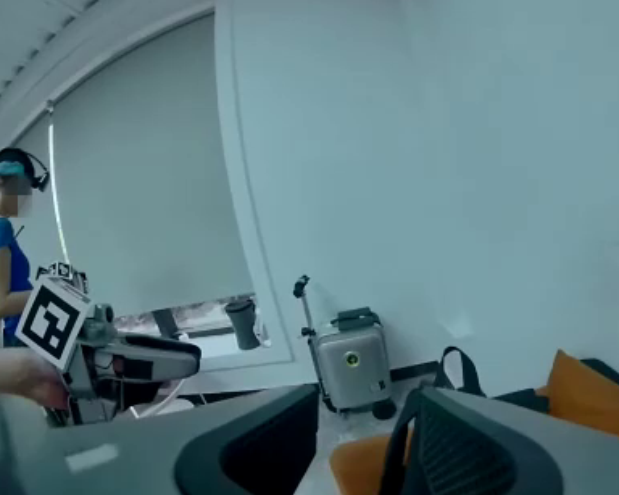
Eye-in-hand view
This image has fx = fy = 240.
Comparing pixel (208,320) with pixel (307,191), the nearer to the camera is pixel (307,191).
Measured from the camera, pixel (319,126) is 1.22 m away.
Pixel (321,244) appears at a camera distance of 1.30 m.
When pixel (260,270) and pixel (521,368) are compared by camera distance, the farther is pixel (260,270).
The estimated depth of pixel (569,199) from the camera is 0.38 m.
Between pixel (260,270) and pixel (569,199), the distance is 1.36 m.
The segment joining pixel (321,244) and pixel (307,191) has a length of 0.29 m.
